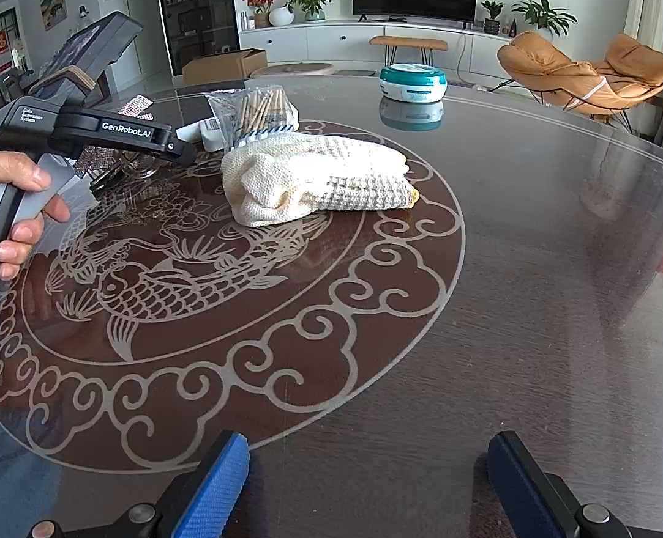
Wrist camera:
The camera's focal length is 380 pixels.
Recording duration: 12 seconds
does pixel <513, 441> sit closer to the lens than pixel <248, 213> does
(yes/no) Yes.
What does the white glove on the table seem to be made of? It seems to be made of knitted fabric.
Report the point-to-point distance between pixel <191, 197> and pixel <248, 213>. About 80mm.
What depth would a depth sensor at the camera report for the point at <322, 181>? About 186mm.
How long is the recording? The recording is 12 seconds long.
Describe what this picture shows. A hand holds a dark handheld device over a glossy round-patterned table with a white knitted glove, a bag of cotton swabs and a teal and white container on it, with a living room behind and two gripper jaws at the bottom.
